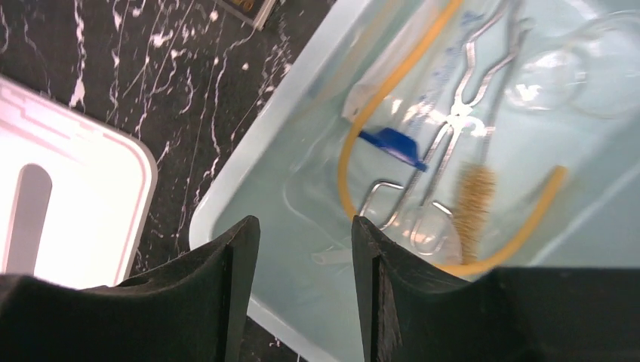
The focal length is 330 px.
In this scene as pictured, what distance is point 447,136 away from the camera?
0.867 ft

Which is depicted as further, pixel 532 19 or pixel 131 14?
pixel 131 14

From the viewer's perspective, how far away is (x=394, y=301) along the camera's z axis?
0.220 ft

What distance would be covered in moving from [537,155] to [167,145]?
1.045 feet

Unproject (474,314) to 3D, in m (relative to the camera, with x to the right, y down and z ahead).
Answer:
(0.019, 0.016, 0.040)

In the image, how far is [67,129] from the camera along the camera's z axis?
30.2cm

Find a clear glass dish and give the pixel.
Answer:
(539, 76)

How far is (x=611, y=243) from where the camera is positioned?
264 millimetres

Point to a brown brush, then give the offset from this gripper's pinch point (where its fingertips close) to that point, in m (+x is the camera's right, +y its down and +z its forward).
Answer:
(472,204), offset (0.134, -0.001, 0.122)

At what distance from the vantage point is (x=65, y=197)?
319 mm

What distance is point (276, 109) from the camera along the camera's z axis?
0.136 meters

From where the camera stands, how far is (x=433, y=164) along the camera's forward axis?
27.1 cm

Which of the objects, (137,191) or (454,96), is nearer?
(454,96)

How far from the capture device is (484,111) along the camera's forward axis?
25.6cm

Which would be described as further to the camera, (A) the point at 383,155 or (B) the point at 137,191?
(B) the point at 137,191

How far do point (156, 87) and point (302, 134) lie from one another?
141mm

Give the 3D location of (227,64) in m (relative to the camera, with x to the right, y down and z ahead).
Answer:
(-0.080, -0.103, 0.280)

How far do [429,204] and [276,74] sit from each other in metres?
0.171

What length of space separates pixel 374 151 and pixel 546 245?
164 millimetres
